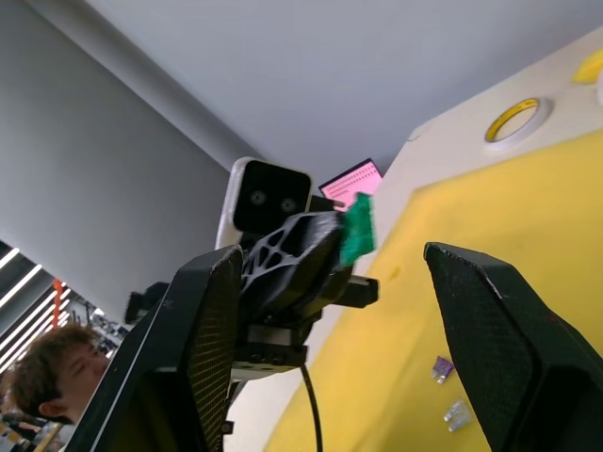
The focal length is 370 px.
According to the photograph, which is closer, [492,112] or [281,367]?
[281,367]

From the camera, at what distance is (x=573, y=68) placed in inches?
17.43

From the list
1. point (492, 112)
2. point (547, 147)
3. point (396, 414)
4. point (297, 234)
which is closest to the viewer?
point (297, 234)

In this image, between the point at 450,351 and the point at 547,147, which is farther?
the point at 547,147

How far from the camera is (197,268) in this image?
76mm

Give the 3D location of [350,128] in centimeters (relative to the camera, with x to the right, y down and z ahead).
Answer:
(11.9, -22.8, 90.1)

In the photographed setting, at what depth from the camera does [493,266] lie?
0.251 feet

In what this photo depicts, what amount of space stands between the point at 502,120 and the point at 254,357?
0.481 metres

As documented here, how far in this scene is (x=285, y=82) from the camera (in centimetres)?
89.6

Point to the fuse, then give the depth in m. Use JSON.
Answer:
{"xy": [357, 230], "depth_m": 0.101}

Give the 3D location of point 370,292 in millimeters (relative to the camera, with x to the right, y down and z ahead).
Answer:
(38, 39, 202)

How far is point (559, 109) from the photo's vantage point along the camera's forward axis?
0.411 m

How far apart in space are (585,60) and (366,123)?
49.0 centimetres

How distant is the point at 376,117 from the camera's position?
83.0 cm

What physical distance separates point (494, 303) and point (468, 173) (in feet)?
1.457

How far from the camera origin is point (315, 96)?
0.880m

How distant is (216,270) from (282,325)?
0.084 m

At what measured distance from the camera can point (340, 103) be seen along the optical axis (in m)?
0.854
